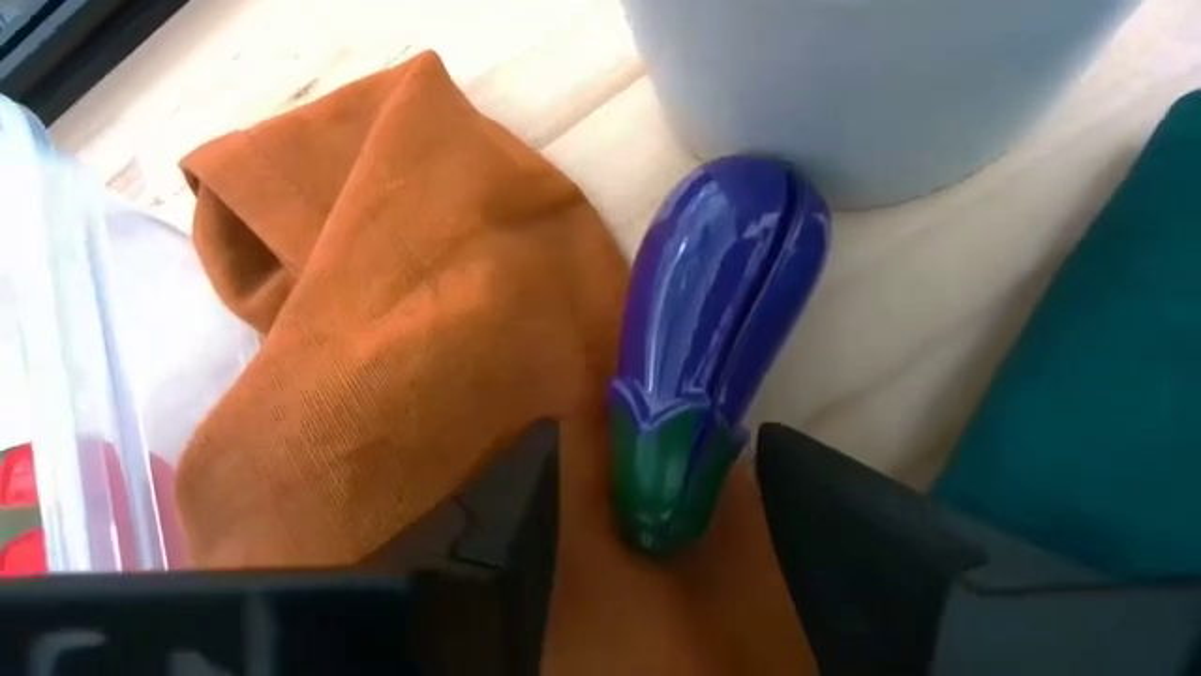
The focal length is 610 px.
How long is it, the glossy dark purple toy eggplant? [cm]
6.6 cm.
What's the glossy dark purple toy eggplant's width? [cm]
2.5 cm.
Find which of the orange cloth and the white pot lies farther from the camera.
The orange cloth.
